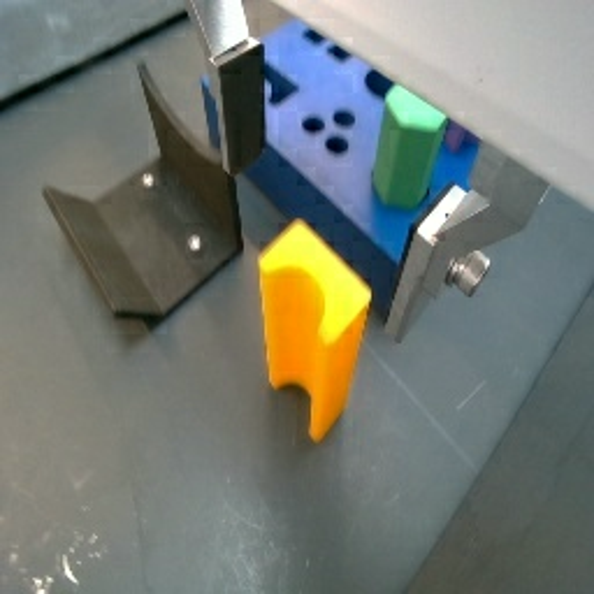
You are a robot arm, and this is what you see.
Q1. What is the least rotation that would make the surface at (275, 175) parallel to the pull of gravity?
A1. approximately 1°

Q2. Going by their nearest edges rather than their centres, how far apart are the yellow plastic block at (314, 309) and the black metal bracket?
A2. approximately 8.1 cm

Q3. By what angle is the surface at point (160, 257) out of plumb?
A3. approximately 89°

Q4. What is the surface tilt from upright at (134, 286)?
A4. approximately 39°

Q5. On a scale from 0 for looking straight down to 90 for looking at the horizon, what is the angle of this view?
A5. approximately 35°

